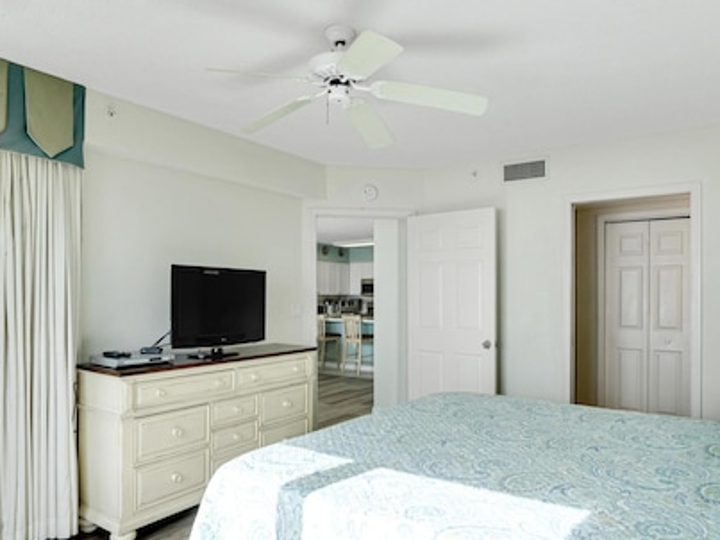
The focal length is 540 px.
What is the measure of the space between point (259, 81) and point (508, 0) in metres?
1.34

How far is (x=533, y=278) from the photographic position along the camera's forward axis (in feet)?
14.4

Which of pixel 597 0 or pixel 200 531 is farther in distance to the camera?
pixel 597 0

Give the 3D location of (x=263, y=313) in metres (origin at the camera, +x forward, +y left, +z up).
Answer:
(3.92, 0.71, -0.33)

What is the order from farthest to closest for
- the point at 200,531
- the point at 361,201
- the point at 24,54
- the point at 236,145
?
the point at 361,201 → the point at 236,145 → the point at 24,54 → the point at 200,531

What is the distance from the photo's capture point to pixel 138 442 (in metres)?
2.76

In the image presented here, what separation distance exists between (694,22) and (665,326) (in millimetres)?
3285

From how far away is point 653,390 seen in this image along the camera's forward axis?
4.94 meters

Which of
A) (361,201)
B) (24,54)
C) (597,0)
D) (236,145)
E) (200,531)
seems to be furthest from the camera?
(361,201)

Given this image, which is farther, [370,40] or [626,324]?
[626,324]

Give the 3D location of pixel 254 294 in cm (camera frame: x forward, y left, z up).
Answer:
(384, 76, -18)

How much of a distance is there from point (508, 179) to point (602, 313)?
5.87 ft

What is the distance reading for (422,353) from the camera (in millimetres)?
4747

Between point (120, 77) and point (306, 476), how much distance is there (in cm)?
232

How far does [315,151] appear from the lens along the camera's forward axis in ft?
14.1

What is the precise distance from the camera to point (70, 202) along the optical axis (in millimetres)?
2967

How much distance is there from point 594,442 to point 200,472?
2151 millimetres

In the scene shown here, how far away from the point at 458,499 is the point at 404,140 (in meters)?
3.00

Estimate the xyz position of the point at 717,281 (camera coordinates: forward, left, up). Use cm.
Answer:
(371, -243, -9)

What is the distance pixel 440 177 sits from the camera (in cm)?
493

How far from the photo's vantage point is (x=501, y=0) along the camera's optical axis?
2.18 meters

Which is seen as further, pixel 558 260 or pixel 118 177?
pixel 558 260

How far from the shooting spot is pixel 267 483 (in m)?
1.66
